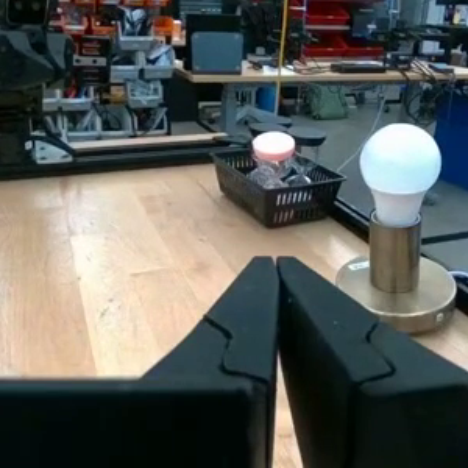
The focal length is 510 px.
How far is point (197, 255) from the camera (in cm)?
51.2
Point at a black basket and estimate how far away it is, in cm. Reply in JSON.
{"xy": [289, 205], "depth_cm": 57.9}
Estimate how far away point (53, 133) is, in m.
0.765
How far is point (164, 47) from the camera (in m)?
2.363
